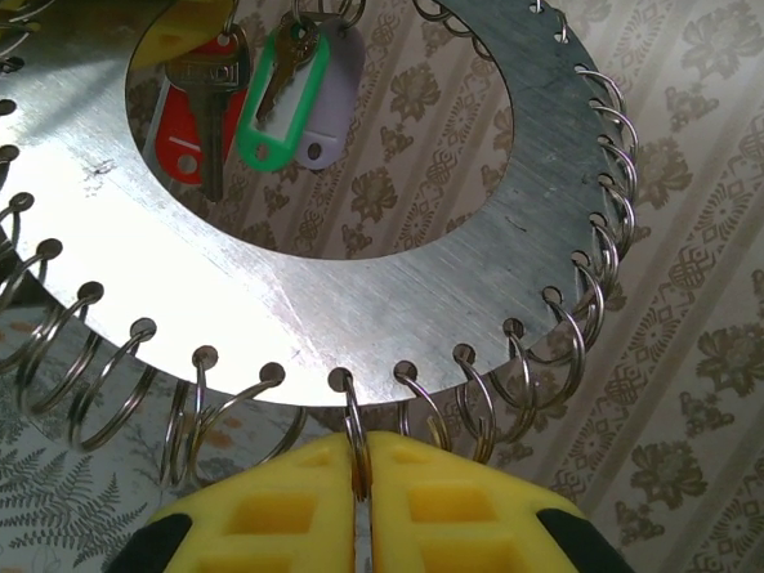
**Question:** Told to pick the object farther right in the photo, which should the robot choose: the red key seen at (175, 142) or the small key seen at (295, 41)?
**Answer:** The small key

**Question:** Would pushing the red key seen at (175, 142) to the left, as seen from the camera, move it toward the small key seen at (295, 41)?
**Answer:** No

